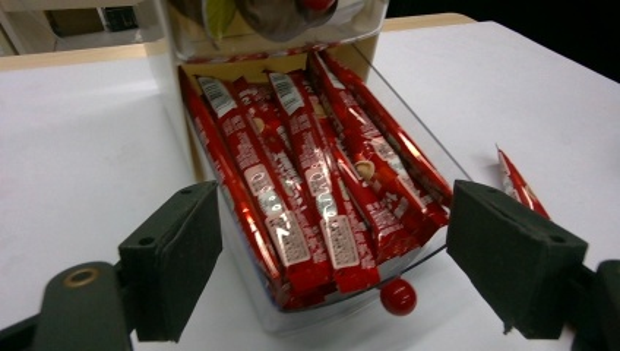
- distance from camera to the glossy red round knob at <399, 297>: 0.148 meters
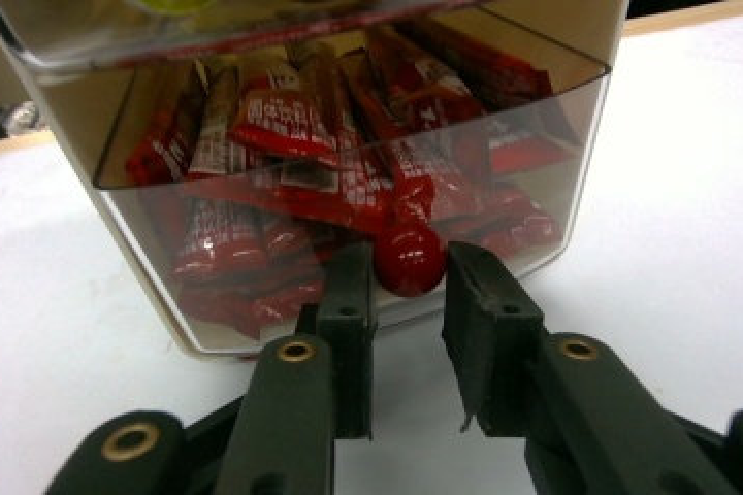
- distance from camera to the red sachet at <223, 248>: 0.113 meters
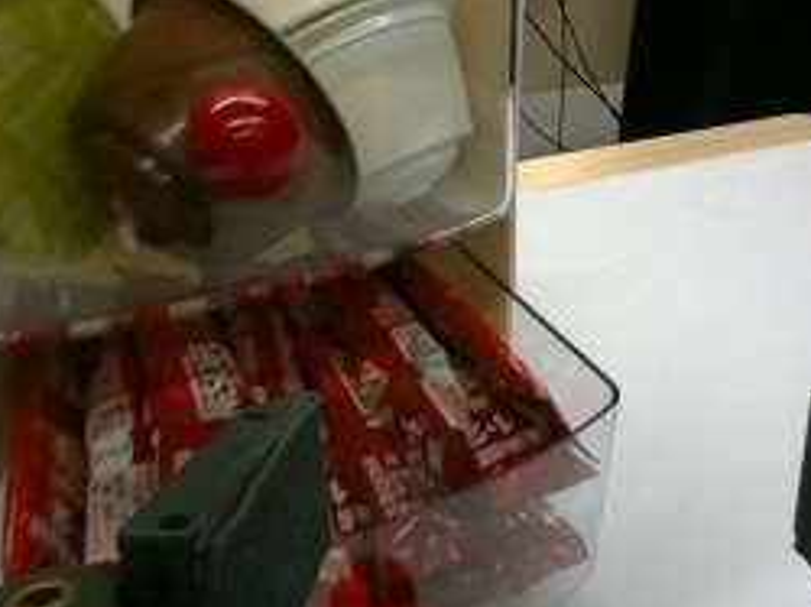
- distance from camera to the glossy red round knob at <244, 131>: 0.106 meters
